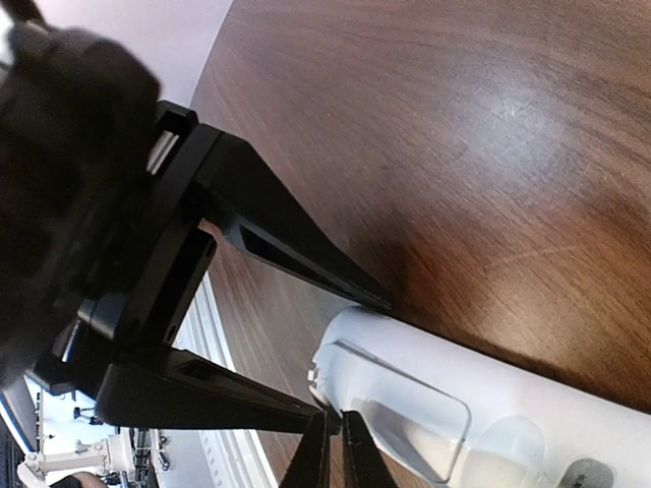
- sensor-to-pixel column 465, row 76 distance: 11.1 centimetres
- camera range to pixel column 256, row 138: 25.4 centimetres
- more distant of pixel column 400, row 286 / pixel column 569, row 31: pixel column 400, row 286
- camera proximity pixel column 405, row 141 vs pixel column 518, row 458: pixel column 518, row 458
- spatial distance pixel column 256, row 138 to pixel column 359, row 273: 17.8 centimetres
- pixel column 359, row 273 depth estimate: 11.5 centimetres
